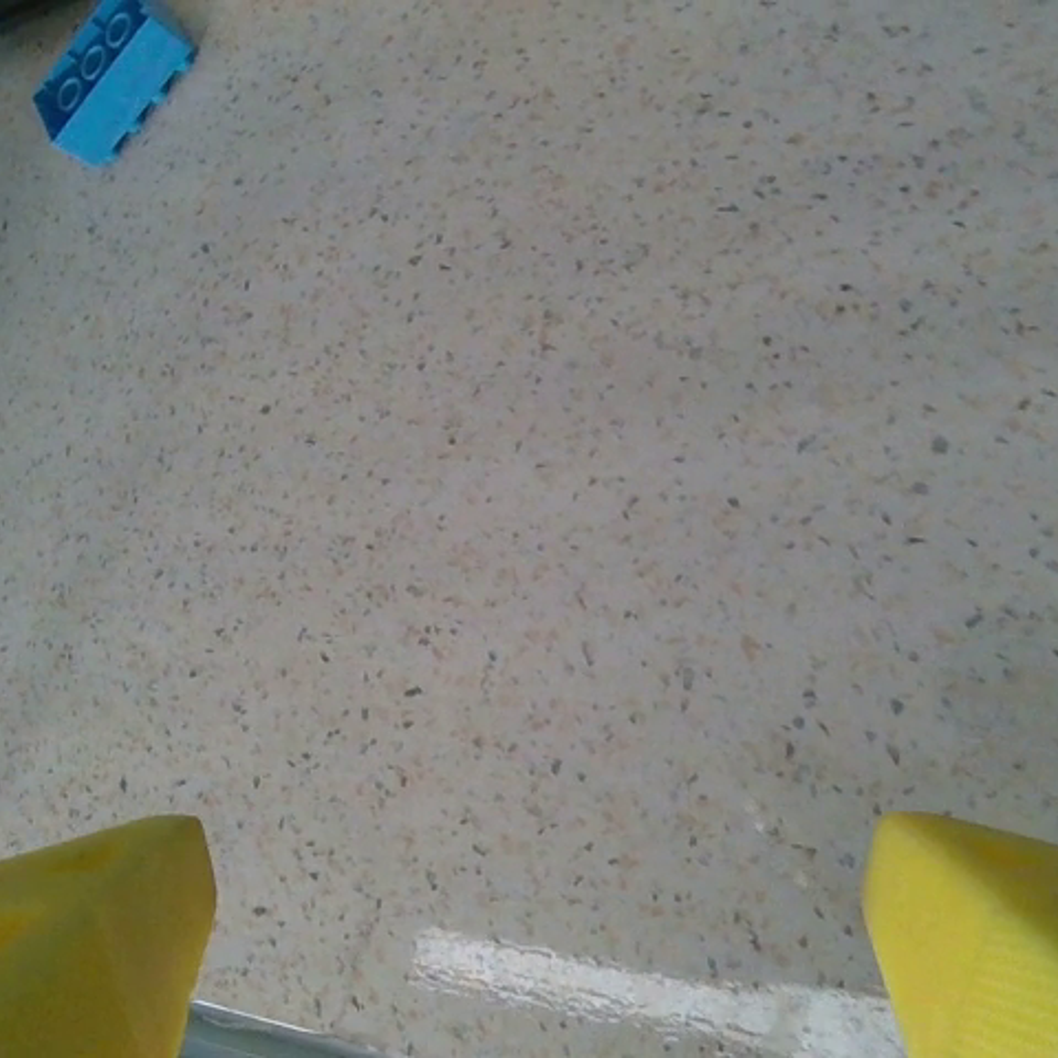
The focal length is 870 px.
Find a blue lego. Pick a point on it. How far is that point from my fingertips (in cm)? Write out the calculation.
Where the fingertips would meet: pixel (536, 858), depth ≈ 9.3 cm
Blue lego: pixel (120, 65), depth ≈ 31.7 cm
Ahead = object depth - fingertip depth = 31.7 - 9.3 = 22.4 cm
Right of the fingertips ≈ -15.1 cm
Down from the fingertips ≈ -21.0 cm
Total distance = sqrt(ahead^2 + right^2 + down^2) = sqrt(22.4^2 + (-15.1)^2 + (-21.0)^2) = 34.2 cm
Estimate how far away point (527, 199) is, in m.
0.249
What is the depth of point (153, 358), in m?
0.319
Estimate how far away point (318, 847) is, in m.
0.252
